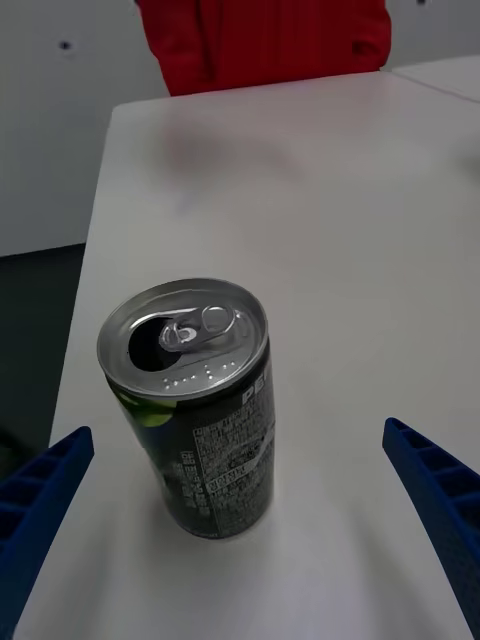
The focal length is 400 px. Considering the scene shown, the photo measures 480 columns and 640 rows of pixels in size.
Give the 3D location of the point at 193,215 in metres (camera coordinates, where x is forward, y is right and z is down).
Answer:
(0.393, -0.042, -0.107)

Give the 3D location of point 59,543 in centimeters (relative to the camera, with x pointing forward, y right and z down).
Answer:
(17.2, -7.8, 9.7)

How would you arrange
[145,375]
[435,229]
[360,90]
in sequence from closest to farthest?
[145,375] < [435,229] < [360,90]

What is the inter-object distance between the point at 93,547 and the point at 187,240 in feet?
0.839

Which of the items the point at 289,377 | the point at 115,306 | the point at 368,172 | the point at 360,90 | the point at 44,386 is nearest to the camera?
the point at 289,377

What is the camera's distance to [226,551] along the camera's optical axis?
0.531 ft

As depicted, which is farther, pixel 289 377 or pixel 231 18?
pixel 231 18

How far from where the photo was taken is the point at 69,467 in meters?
0.120

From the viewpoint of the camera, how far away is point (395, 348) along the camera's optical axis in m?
0.242

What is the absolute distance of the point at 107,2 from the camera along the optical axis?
1258mm

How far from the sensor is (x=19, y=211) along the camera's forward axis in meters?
1.619

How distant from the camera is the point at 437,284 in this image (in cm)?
28.9

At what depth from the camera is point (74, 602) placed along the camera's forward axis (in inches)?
6.05

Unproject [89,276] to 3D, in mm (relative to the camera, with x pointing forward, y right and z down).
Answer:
(328, -122, -39)

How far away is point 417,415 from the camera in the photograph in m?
0.205

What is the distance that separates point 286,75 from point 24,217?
1298mm

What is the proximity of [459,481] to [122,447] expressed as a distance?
0.514 feet

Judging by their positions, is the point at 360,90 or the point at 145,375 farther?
the point at 360,90

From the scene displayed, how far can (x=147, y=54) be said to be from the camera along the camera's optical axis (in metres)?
1.357

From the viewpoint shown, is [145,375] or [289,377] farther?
[289,377]

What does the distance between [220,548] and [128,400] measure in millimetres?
94

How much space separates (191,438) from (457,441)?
148mm

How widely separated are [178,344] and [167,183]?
384 millimetres
